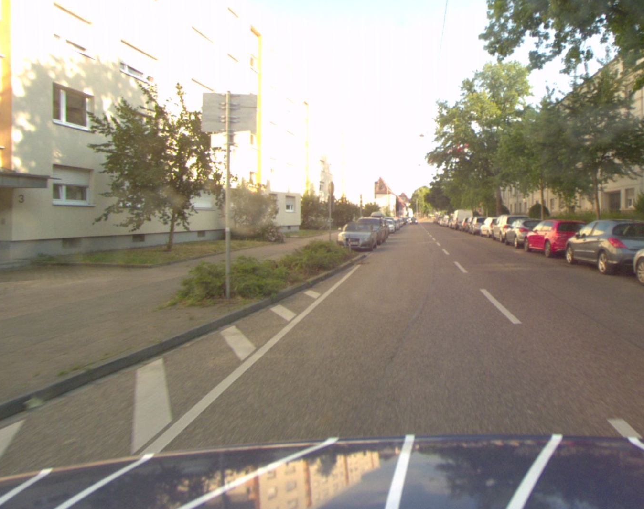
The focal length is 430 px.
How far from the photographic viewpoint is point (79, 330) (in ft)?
24.5

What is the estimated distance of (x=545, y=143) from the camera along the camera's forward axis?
67.3 ft

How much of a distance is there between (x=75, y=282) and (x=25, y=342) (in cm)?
616

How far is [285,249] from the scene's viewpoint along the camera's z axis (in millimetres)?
22438

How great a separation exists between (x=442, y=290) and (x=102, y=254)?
540 inches

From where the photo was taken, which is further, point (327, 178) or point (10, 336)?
point (327, 178)

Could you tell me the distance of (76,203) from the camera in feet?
58.4

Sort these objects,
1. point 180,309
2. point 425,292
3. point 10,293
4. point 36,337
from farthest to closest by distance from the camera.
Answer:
point 10,293
point 425,292
point 180,309
point 36,337

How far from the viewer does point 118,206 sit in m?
16.4

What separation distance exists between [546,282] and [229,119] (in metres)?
8.16

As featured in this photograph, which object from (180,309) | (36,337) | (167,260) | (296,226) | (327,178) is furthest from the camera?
(327,178)

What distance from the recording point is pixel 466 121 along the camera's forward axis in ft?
151

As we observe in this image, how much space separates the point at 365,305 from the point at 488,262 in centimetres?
794

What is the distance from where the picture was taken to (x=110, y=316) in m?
8.41

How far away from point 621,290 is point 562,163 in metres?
16.5

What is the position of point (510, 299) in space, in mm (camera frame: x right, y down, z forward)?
(3806, 917, 8196)

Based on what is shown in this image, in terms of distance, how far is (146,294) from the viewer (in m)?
10.4

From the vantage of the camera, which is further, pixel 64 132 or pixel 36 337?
pixel 64 132

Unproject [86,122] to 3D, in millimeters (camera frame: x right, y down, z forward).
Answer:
(-8402, -4983, 17995)

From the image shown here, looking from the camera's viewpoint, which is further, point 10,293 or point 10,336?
point 10,293

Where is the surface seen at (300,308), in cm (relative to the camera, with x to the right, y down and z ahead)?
(-30, 102, 882)

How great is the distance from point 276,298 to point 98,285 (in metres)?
5.24

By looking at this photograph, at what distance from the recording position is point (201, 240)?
2553 cm
